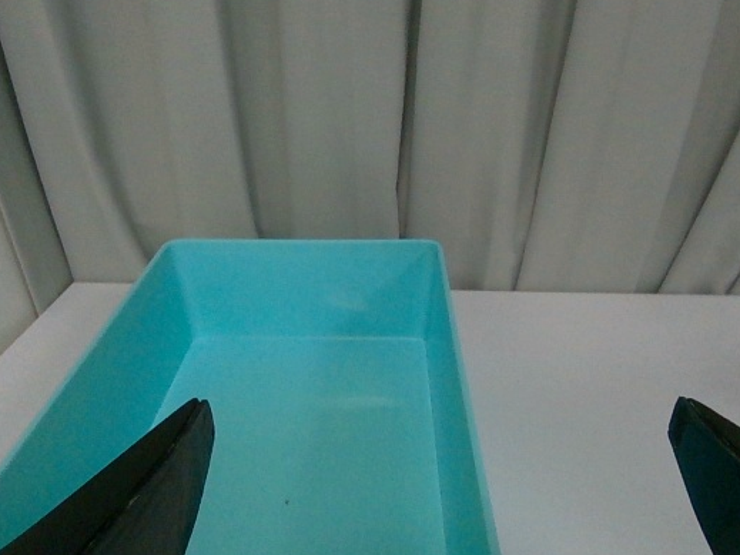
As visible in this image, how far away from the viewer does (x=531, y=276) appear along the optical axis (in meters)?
0.595

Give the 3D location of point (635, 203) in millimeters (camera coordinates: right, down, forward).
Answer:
(253, -71, 536)

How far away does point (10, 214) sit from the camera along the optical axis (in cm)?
52.8

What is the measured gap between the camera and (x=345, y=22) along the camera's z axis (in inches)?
17.89

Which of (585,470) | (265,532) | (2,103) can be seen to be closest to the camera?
(265,532)

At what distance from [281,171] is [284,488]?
292 mm

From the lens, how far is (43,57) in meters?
0.482

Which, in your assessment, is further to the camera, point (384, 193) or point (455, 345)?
point (384, 193)

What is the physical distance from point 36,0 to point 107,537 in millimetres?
516

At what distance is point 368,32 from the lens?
1.504 feet

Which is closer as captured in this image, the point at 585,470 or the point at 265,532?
the point at 265,532

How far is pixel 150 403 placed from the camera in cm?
43.5

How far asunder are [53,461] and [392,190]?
35.2 cm

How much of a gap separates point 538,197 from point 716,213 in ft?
0.565

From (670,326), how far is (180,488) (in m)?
0.568

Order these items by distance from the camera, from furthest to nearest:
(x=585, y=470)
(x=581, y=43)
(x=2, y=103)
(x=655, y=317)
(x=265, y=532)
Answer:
(x=655, y=317), (x=2, y=103), (x=581, y=43), (x=585, y=470), (x=265, y=532)

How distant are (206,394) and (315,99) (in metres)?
0.266

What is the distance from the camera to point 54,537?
0.067 m

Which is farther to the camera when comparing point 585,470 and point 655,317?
point 655,317

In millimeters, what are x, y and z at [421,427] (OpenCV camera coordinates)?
(39, 114, 433)

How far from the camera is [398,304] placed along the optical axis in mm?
514

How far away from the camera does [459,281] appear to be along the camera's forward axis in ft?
2.000

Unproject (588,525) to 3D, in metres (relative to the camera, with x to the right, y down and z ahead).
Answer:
(0.141, 0.160, 0.360)
